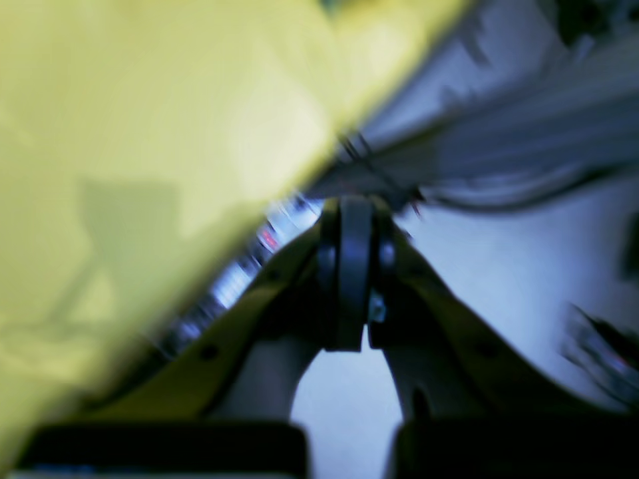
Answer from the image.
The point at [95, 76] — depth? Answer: around 19.2 centimetres
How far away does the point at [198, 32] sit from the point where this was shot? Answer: around 20.6 centimetres
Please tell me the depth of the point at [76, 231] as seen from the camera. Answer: around 19.4 centimetres
